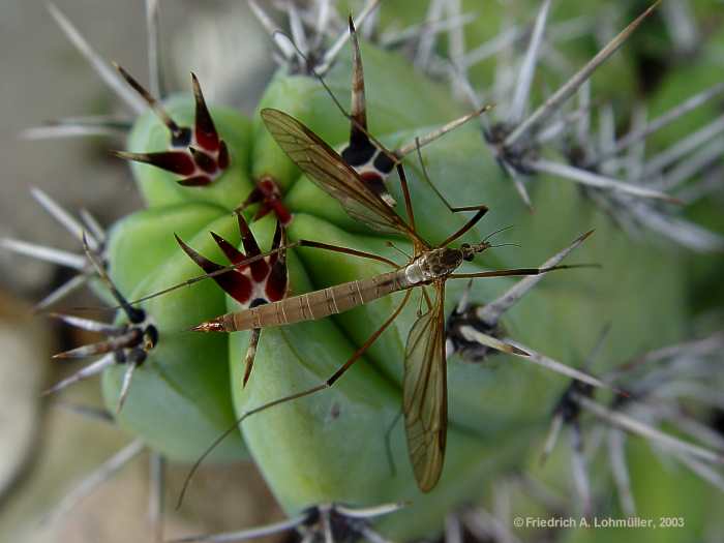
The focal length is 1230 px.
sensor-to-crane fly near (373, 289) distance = 113mm
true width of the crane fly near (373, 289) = 38mm
